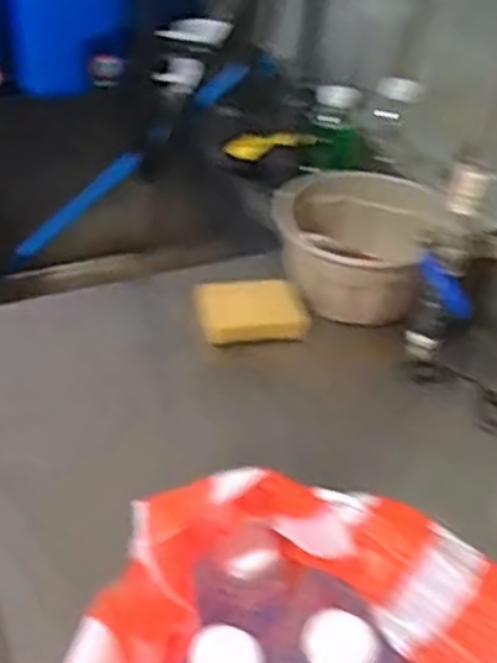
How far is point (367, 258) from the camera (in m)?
0.872
